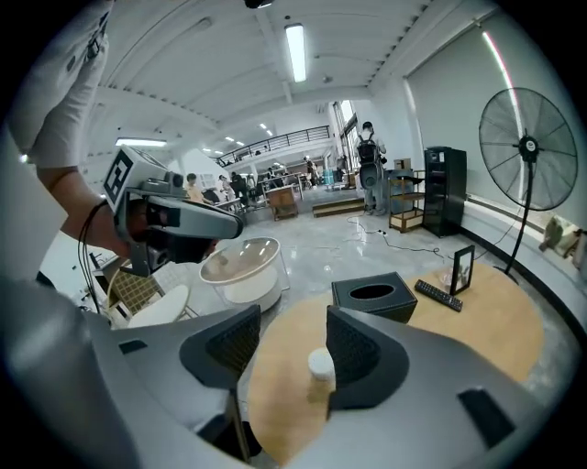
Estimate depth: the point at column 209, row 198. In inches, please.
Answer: 135.4 inches
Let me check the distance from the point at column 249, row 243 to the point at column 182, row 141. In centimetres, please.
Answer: 399.1 centimetres
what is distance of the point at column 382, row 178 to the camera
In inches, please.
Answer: 82.7 inches
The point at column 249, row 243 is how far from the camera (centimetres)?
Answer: 119.4 centimetres
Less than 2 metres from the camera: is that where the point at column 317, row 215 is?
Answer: no
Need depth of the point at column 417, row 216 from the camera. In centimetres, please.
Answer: 152.6 centimetres
